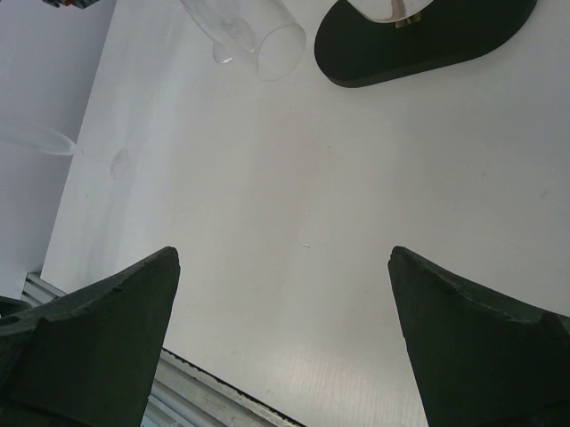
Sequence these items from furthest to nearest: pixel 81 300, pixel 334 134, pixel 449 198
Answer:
1. pixel 334 134
2. pixel 449 198
3. pixel 81 300

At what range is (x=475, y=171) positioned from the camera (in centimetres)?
30.3

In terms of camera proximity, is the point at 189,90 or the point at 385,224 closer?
the point at 385,224

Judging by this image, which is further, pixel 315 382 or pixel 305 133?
pixel 305 133

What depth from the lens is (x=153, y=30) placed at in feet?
2.23

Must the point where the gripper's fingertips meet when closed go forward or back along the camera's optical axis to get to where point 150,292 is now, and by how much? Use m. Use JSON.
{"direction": "back", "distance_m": 0.032}

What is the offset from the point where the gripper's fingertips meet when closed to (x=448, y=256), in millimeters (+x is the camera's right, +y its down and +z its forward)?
(142, 21, 152)

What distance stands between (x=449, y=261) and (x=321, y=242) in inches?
5.04

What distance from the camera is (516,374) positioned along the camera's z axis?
67mm

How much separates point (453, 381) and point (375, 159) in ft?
0.95

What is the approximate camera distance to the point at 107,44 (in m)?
0.79

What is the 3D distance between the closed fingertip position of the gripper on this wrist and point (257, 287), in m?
0.27

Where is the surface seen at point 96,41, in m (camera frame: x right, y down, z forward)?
(-0.471, -0.424, 0.847)

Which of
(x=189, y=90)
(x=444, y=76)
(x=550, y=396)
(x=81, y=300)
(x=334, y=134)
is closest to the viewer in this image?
(x=550, y=396)

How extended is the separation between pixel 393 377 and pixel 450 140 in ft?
0.72

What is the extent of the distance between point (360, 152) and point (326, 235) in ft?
0.31

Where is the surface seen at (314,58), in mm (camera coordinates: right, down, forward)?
(32, -185, 414)

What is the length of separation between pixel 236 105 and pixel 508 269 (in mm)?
388

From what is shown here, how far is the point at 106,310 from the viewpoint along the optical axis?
8.9 centimetres

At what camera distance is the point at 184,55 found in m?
0.60

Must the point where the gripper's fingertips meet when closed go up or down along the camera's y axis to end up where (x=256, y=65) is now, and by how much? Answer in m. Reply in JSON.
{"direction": "up", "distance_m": 0.133}

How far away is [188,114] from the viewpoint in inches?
21.96

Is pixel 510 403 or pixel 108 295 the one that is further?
pixel 108 295

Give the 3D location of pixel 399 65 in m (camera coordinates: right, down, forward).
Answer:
(0.112, -0.149, 0.348)

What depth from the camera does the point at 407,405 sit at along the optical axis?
0.30 meters

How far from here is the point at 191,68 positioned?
0.58m

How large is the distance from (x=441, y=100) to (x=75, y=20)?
2.853 feet
